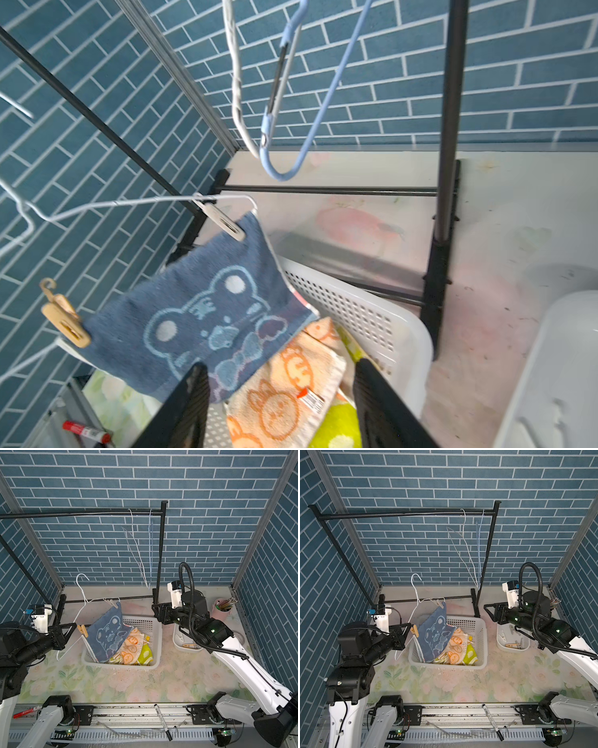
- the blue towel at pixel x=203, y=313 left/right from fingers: Left 94 millimeters.
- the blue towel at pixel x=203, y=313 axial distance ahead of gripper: 194 millimeters.
